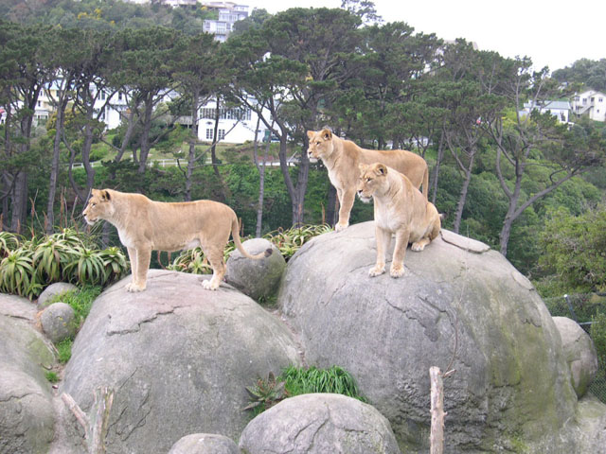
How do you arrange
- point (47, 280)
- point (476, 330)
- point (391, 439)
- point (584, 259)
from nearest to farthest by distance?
point (391, 439) < point (476, 330) < point (47, 280) < point (584, 259)

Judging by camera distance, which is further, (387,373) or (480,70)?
(480,70)

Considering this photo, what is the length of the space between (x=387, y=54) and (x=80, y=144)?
60.1 feet

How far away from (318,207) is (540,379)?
31438 millimetres

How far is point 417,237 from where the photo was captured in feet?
35.1

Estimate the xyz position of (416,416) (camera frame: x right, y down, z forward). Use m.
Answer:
(1.73, 2.90, 9.73)

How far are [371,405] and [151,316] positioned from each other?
12.2ft

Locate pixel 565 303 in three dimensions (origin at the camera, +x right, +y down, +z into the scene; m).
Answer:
(6.41, 1.86, 15.53)

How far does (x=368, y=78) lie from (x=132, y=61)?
13924 millimetres

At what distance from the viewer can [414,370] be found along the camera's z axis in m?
9.73

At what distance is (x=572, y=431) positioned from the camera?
10.5 meters

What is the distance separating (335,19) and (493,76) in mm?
10024

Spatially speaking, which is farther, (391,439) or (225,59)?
(225,59)

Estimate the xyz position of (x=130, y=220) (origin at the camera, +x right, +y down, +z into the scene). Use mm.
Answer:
(-2713, -97, 9992)

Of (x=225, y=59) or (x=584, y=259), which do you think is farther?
(x=225, y=59)

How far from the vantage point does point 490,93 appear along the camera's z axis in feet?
122

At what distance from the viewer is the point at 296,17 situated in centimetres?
3816

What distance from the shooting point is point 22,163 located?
28219 mm

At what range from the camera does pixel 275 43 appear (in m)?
37.4

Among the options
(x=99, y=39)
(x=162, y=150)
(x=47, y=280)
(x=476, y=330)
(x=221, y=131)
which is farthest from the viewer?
(x=221, y=131)

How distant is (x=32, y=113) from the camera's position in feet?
102

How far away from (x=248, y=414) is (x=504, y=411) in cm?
402

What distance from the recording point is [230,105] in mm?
35719
